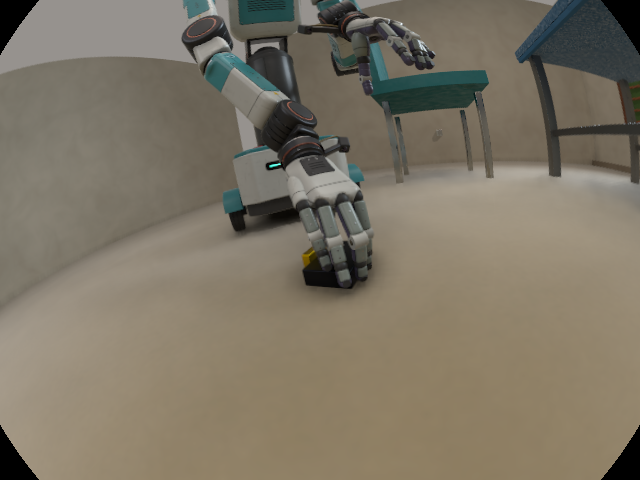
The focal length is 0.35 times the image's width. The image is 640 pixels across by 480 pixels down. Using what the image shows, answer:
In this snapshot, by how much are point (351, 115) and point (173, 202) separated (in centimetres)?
288.9

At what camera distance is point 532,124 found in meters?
1.73

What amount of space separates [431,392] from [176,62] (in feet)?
14.85

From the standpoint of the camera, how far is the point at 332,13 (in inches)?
10.33

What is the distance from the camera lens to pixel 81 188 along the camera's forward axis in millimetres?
1473

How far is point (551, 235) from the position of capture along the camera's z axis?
215 mm

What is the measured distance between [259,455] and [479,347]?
157 millimetres

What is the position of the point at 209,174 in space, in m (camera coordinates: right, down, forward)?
(-1.839, -1.090, 3.286)

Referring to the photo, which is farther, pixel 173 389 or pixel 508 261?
pixel 508 261

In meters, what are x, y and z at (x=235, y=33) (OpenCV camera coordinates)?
(-0.249, -0.609, 0.420)

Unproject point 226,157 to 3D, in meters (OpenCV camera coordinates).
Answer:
(-1.687, -1.489, 3.590)

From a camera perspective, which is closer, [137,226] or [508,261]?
[508,261]

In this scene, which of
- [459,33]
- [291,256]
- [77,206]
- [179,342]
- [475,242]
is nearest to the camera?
[179,342]

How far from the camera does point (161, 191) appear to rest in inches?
99.74

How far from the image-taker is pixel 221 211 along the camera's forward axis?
151.5 centimetres

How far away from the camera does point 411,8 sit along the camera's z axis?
1.76m

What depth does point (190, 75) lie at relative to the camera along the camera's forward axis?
2639 millimetres

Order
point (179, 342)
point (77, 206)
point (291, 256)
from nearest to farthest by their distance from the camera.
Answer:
point (179, 342) < point (291, 256) < point (77, 206)

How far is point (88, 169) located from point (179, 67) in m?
2.27

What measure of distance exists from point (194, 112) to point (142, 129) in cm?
101.9

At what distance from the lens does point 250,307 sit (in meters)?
0.24

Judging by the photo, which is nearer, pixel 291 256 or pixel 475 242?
pixel 475 242

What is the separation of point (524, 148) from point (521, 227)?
3.18 m
